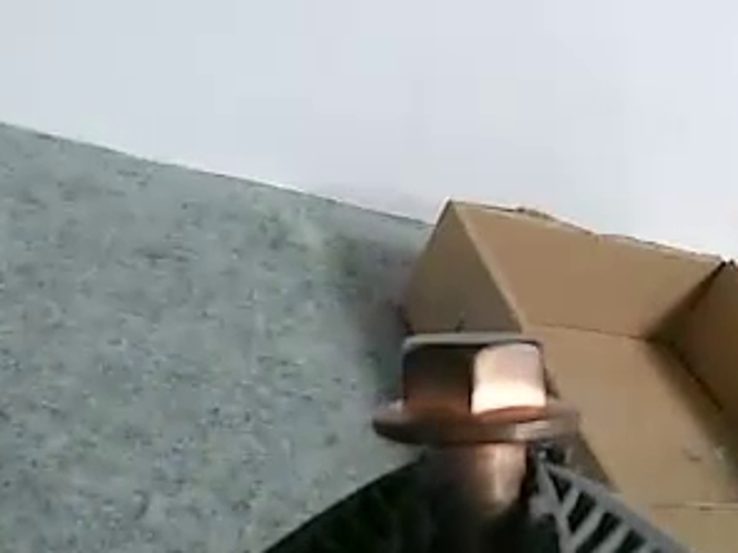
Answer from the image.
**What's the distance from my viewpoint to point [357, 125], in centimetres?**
47.8 cm

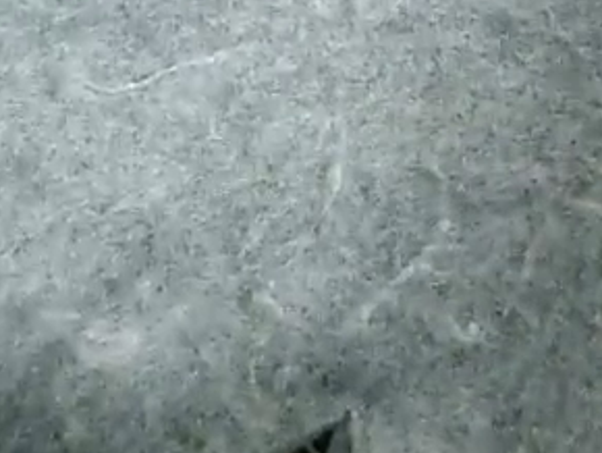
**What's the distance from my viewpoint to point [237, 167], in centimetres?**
20.7 cm

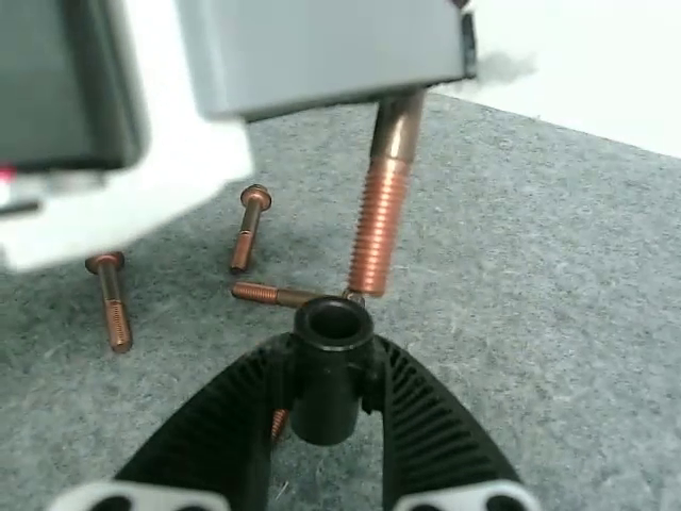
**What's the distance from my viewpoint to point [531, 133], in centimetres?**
41.3 cm

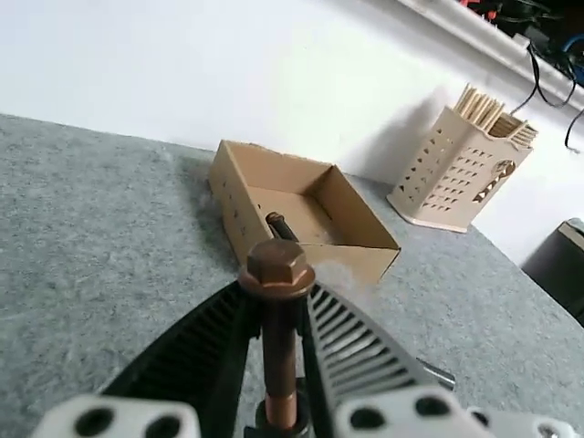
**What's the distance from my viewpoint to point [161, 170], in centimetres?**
41.8 cm

